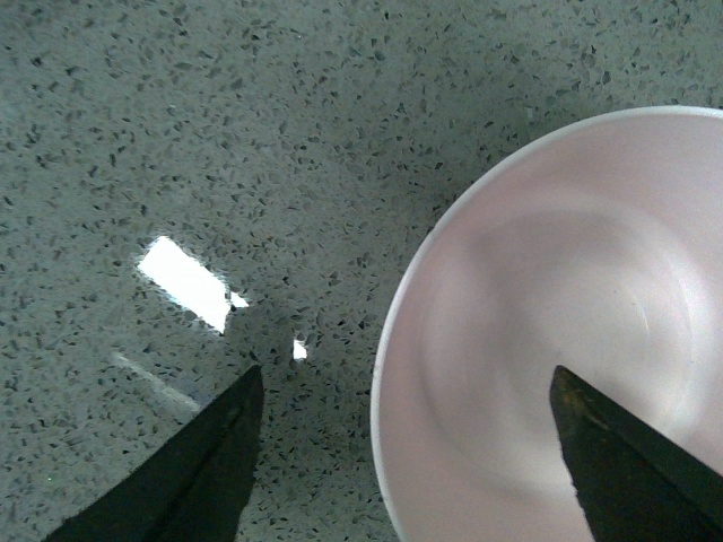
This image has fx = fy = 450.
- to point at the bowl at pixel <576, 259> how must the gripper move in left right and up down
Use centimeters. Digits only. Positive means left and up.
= [-5.4, 1.0]
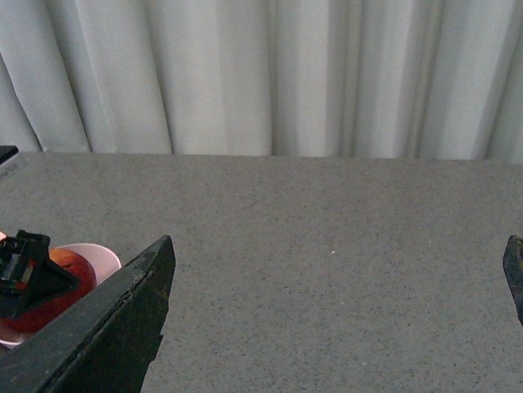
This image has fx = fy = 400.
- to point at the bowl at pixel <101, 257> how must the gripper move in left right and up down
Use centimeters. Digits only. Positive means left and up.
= [22.2, -24.3]
